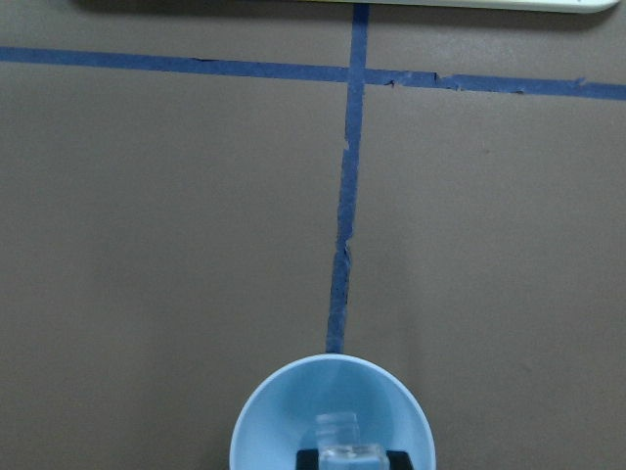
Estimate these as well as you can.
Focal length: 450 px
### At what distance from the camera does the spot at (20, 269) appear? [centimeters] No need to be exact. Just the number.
27

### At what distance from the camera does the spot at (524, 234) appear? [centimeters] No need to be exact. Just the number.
26

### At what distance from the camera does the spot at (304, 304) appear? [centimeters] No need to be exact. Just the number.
26

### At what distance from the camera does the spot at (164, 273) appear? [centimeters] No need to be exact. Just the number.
26

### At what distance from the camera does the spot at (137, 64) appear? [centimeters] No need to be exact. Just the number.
28

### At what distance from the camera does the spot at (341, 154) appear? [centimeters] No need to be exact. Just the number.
27

